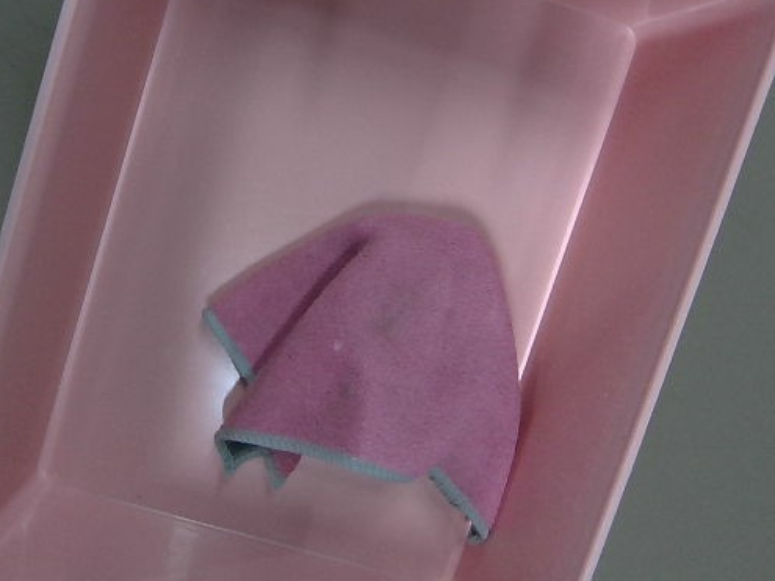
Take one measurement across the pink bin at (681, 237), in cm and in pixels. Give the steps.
Physical size ≈ 24.5 cm
Edges: (19, 168), (674, 350)
Size in the image = sqrt((674 - 19)^2 + (350 - 168)^2) = 680 px
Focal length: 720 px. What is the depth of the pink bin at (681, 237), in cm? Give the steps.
Depth = focal length * physical size / size in the image = 720 * 24.5 / 680 = 25.9 cm
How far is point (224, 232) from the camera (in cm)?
35.5
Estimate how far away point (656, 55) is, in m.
0.33
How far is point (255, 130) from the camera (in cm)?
35.1
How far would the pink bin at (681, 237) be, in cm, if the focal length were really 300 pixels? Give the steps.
Depth = focal length * physical size / size in the image = 300 * 24.5 / 680 = 10.8 cm
